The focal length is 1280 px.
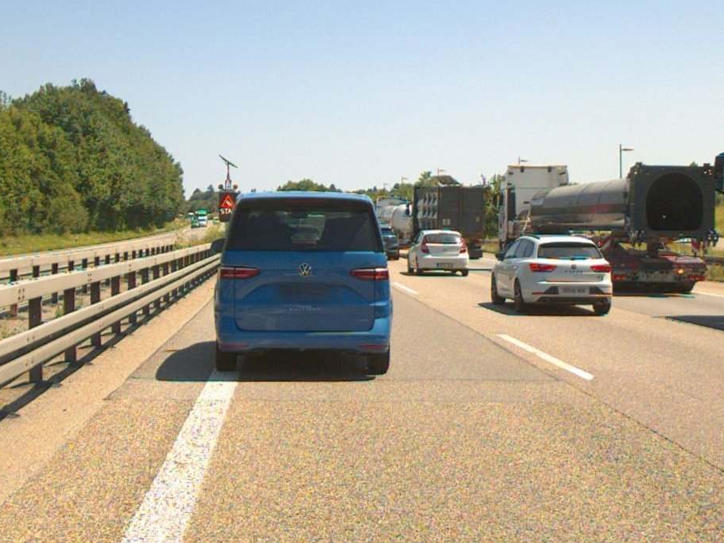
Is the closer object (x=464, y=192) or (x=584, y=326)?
(x=584, y=326)

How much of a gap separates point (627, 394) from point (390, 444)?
375 cm

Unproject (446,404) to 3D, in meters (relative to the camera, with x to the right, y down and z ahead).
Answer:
(0.74, 1.11, 11.33)

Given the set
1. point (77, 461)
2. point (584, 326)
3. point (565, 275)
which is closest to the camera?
point (77, 461)

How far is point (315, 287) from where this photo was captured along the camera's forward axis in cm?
1282

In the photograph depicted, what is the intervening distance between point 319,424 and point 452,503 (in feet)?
9.56

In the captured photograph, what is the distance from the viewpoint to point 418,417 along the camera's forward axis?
10.4 meters

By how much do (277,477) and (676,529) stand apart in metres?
2.44

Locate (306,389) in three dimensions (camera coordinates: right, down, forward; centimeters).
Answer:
(-54, 107, 1228)

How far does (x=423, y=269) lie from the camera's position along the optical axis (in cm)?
4288

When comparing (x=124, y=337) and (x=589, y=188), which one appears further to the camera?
(x=589, y=188)

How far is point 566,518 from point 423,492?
3.16 ft

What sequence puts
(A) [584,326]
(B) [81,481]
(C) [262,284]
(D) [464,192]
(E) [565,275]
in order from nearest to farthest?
(B) [81,481] → (C) [262,284] → (A) [584,326] → (E) [565,275] → (D) [464,192]

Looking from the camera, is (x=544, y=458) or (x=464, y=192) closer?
(x=544, y=458)

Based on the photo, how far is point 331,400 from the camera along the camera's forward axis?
11.5m

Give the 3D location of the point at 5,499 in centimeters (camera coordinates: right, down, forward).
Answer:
(-201, 122, 716)

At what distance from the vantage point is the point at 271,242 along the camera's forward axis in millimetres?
12882

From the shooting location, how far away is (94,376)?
1313 centimetres

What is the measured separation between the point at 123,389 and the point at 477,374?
3772 millimetres

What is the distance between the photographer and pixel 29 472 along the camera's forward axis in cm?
795

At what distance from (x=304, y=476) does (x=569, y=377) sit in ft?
19.8

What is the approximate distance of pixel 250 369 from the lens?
13.8 meters

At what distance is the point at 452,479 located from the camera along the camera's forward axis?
793 cm
